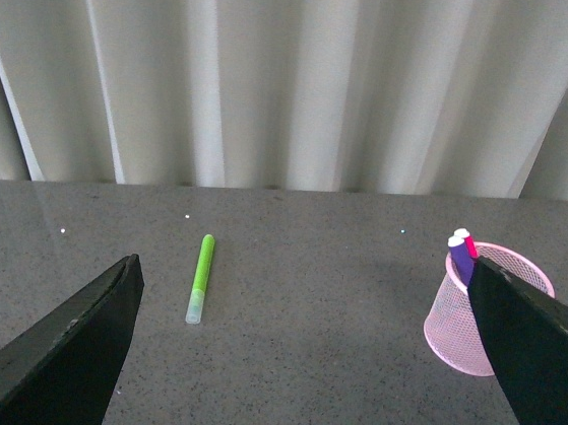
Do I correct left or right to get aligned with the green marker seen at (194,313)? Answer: left
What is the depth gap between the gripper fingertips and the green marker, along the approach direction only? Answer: 22.8 centimetres
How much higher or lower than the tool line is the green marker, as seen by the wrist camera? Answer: 26.2 centimetres down
